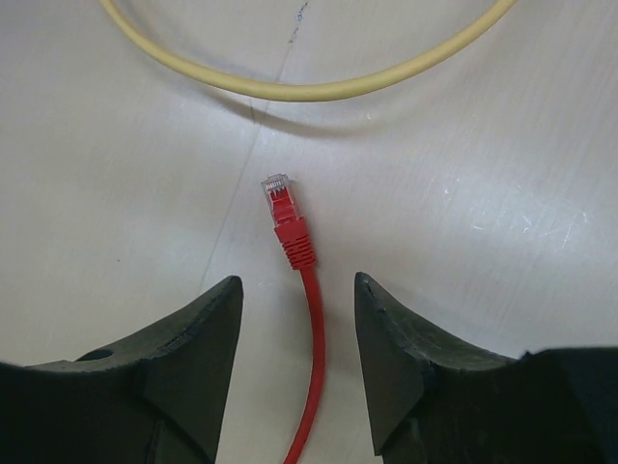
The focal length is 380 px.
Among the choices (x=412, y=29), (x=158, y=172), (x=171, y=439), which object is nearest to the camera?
(x=171, y=439)

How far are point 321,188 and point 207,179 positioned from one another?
5.7cm

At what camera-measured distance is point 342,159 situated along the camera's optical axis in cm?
17.7

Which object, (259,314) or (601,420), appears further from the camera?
(259,314)

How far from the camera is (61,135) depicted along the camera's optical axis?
0.20 metres

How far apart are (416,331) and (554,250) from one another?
11.3cm

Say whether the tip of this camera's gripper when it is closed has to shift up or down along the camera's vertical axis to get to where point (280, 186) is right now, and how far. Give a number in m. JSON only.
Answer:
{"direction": "up", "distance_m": 0.041}

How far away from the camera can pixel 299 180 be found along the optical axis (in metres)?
0.18

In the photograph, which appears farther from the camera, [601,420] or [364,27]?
[364,27]

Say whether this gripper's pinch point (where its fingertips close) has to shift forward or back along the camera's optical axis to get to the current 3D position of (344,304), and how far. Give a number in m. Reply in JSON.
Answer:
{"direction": "forward", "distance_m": 0.033}

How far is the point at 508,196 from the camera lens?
167mm

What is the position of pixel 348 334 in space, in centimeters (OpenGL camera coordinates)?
(1.8, -4.8, -18.3)

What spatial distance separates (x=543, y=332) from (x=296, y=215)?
0.401ft

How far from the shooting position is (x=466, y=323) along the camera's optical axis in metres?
0.17

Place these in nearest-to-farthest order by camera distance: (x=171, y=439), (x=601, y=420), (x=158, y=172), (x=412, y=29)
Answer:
(x=601, y=420) → (x=171, y=439) → (x=412, y=29) → (x=158, y=172)

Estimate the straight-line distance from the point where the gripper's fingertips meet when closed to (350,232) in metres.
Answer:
0.04

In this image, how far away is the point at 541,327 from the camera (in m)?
0.17

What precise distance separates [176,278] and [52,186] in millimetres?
84

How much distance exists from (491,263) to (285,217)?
3.73 inches

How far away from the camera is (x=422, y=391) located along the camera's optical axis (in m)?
0.06

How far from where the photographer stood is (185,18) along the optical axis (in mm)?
184

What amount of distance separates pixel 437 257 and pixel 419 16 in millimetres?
108

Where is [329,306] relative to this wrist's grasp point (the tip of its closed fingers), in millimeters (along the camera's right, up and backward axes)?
(14, -15, -34)

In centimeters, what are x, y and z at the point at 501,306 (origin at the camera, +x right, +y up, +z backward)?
(8.6, -3.3, -17.1)

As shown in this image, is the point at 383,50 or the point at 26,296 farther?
the point at 26,296

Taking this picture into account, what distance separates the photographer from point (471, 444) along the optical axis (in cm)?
4.9

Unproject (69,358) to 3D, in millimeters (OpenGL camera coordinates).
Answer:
(-132, -68, -207)
